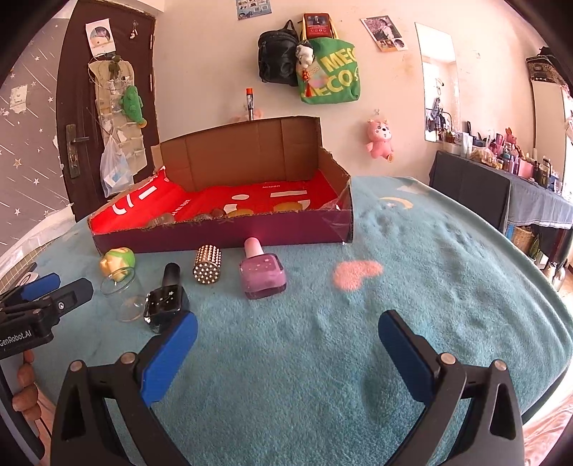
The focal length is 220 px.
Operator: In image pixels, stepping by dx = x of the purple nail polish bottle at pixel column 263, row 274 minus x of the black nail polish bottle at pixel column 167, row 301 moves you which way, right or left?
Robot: right
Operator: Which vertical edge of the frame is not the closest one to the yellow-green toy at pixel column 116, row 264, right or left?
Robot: right
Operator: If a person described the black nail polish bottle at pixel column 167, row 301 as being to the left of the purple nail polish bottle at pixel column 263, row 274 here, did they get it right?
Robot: yes
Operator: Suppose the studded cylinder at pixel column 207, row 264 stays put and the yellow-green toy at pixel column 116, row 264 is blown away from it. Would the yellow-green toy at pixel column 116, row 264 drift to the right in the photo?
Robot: no
